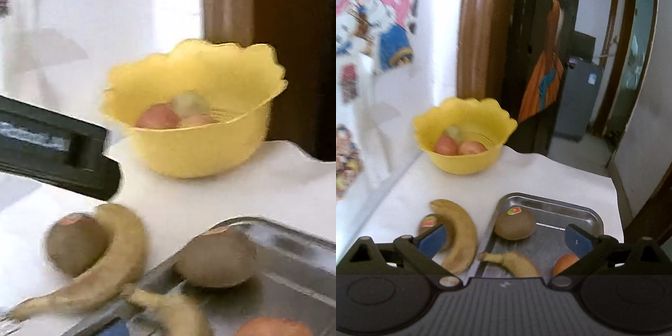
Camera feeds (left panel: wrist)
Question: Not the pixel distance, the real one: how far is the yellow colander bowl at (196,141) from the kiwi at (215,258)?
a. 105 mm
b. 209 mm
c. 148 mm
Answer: c

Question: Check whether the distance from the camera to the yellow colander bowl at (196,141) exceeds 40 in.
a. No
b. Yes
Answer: a

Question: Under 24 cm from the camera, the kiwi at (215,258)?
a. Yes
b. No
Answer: b

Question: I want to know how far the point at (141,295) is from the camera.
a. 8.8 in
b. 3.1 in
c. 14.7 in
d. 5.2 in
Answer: c

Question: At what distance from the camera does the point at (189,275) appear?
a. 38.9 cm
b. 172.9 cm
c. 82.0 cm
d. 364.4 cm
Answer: a

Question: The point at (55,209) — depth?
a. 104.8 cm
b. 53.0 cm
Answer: b

